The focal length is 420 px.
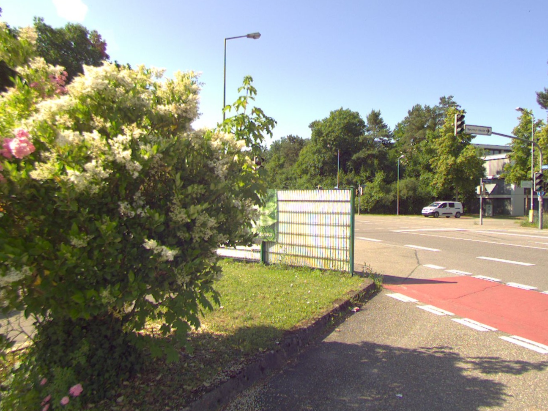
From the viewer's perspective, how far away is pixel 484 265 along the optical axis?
28.8 feet

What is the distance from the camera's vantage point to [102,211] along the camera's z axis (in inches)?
90.4

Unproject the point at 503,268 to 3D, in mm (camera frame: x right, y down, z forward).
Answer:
(4539, 1194, 8376)

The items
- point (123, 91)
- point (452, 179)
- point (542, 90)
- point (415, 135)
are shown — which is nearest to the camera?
point (123, 91)

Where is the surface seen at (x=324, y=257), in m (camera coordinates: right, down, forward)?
(0.92, 0.91, 7.72)

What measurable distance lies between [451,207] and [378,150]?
17250 mm

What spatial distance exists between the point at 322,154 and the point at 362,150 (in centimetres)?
613

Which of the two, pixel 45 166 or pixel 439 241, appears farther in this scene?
pixel 439 241

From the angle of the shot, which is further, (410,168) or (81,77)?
(410,168)

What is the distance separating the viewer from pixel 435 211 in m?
46.1

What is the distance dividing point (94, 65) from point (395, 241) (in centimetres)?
1256

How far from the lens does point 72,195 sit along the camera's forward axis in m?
2.22

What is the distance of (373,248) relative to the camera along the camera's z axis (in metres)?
11.7

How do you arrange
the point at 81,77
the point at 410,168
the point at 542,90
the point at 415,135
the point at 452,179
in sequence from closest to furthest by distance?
the point at 81,77, the point at 542,90, the point at 452,179, the point at 410,168, the point at 415,135

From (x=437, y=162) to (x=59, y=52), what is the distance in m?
54.4

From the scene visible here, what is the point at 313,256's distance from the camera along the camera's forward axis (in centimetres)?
782

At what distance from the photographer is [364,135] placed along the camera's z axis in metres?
61.8

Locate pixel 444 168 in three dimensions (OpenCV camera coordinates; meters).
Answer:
(20.10, -4.17, 49.64)

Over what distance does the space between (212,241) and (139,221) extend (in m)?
6.91

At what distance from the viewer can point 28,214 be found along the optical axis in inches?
85.4

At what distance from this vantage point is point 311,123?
256 feet

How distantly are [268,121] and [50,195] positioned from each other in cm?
213

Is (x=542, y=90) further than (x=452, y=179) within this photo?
No
